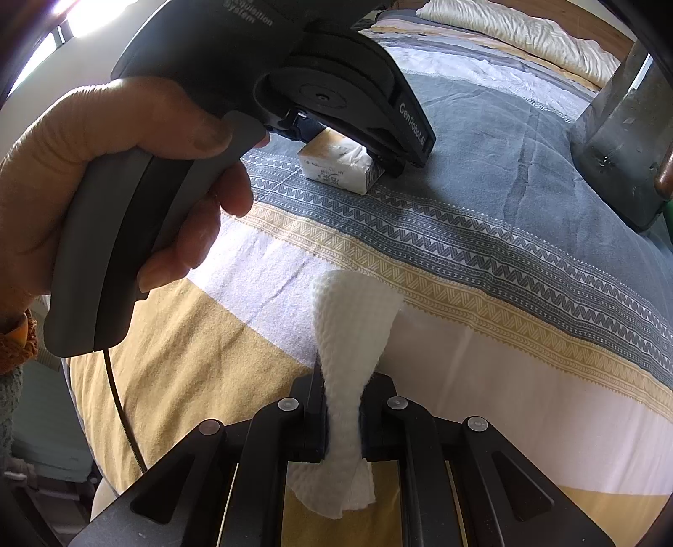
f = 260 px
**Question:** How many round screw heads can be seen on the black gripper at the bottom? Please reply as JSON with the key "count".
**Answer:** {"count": 4}

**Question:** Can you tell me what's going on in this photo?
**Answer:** A black gripper pinches a white textured paper towel above a bed with striped, patterned bedding, while a hand holds a dark handheld device near a small white box.

**Question:** distance between the white paper towel at pixel (351, 333) and the spot at (246, 382)? (in centimetres) Use a full sentence.
**Answer:** The straight-line distance between the white paper towel at pixel (351, 333) and the spot at (246, 382) is 6.4 cm.

**Question:** which is nearer, the spot at (368, 487) or the spot at (246, 382)
Use a full sentence.
**Answer:** Of the two, the spot at (368, 487) and the spot at (246, 382), the one nearest the camera is the spot at (368, 487).

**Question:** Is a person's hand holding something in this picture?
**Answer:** Yes, a dark handheld device.

**Question:** Tell me how far into the scene the white paper towel at pixel (351, 333) sits, measured from the camera. (in centimetres) Use a full sentence.
**Answer:** The distance between the lens and the white paper towel at pixel (351, 333) is 10.0 cm.

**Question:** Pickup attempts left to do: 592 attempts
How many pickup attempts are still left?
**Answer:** There are 592 attempts left.

